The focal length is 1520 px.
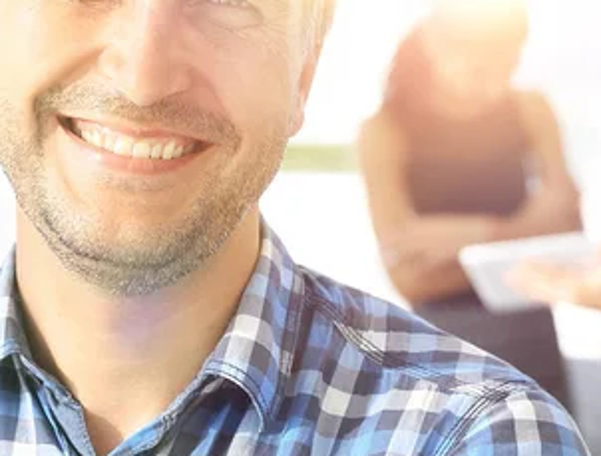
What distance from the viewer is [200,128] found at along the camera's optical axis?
3.87 feet

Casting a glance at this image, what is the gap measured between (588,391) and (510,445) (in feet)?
5.15

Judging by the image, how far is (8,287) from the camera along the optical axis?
4.13 ft

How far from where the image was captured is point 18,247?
1277 mm

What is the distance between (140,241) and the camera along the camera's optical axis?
1.20 m

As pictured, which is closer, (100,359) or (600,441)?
(100,359)

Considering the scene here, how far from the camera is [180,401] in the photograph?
1174 millimetres

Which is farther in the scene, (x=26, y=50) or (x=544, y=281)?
(x=544, y=281)

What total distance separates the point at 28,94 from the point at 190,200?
0.15 m

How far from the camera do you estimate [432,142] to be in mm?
2459

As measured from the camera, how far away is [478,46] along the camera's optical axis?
8.52 feet

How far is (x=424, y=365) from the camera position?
1.17 m

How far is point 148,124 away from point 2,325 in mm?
210

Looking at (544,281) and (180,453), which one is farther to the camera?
(544,281)

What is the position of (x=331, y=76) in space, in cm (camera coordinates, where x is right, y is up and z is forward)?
(5, 25, 252)

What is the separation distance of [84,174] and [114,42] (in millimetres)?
106

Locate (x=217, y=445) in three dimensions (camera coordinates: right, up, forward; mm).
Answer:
(-64, -167, 1180)

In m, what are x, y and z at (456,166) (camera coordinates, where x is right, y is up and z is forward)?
(0.25, 0.10, 2.44)

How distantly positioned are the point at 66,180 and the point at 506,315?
1.49 metres

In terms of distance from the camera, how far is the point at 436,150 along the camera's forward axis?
96.5 inches
